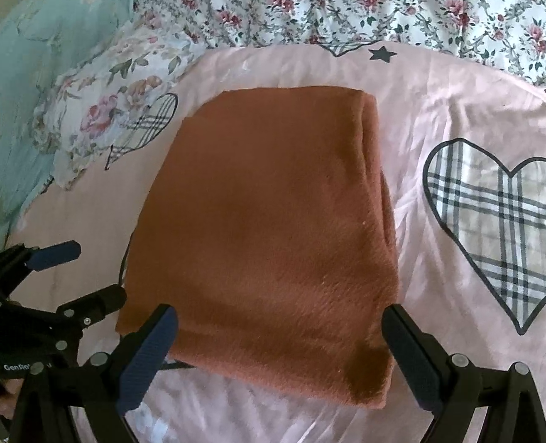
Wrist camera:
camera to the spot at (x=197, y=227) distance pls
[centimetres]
Roughly 20.6 centimeters.

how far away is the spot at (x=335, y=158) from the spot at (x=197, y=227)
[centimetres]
Roughly 12.7 centimeters.

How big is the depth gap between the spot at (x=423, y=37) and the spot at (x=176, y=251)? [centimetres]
Roughly 6.4 centimeters.

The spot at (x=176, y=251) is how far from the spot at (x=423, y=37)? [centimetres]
Roughly 44.5 centimeters.

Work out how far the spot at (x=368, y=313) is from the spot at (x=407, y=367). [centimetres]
Roughly 6.3 centimeters.

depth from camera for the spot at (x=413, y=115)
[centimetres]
Roughly 24.4 centimeters.

